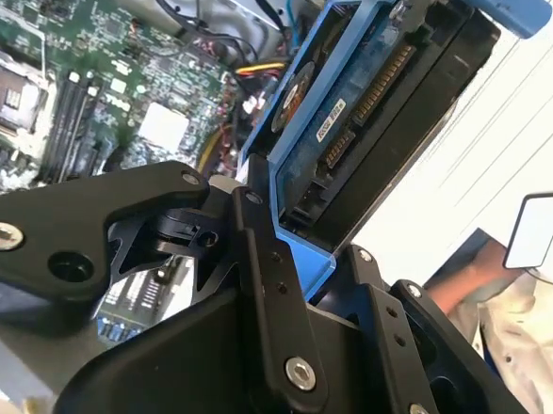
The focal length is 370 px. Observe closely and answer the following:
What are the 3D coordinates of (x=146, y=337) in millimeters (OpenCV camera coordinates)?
(-23, 23, 65)

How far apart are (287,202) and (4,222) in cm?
7.9

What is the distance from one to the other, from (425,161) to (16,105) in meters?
0.486

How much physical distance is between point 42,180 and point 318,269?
445mm

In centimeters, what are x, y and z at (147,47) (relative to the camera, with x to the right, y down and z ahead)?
(-13.4, -16.6, 38.4)

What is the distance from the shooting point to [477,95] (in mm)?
437

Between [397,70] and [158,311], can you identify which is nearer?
[397,70]

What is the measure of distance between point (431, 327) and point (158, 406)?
0.252ft

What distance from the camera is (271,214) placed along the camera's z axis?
115 mm

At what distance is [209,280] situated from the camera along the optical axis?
10.0 cm

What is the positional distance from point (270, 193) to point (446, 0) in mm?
75

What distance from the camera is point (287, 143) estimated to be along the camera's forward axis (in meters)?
0.145

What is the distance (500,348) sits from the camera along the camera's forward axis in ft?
2.705

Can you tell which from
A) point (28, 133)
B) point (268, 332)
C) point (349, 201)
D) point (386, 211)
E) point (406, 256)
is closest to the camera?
point (268, 332)

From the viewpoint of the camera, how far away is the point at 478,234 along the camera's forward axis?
67.2 centimetres

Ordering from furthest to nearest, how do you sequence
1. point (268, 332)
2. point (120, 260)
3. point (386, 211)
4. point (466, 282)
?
point (466, 282)
point (386, 211)
point (120, 260)
point (268, 332)

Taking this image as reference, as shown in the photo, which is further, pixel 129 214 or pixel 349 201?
pixel 349 201

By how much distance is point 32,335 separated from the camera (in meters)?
0.062

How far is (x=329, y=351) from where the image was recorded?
8.1cm

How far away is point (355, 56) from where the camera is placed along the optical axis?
12.7cm

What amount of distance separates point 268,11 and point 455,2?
9.26 inches

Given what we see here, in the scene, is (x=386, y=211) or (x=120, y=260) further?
(x=386, y=211)

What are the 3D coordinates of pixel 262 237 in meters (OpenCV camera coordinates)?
(-0.004, 0.008, 0.095)
